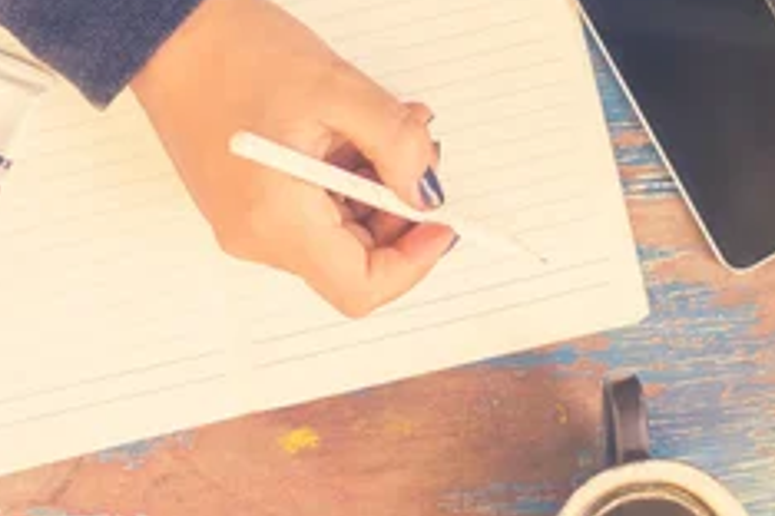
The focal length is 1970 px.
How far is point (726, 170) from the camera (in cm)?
75.1
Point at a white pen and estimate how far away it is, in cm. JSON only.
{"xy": [365, 190], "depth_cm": 70.3}
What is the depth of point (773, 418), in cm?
75.6
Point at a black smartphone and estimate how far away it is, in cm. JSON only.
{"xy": [717, 81], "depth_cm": 75.4}
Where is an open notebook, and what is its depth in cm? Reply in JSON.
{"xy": [104, 196], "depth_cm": 75.5}
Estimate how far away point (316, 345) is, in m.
0.752
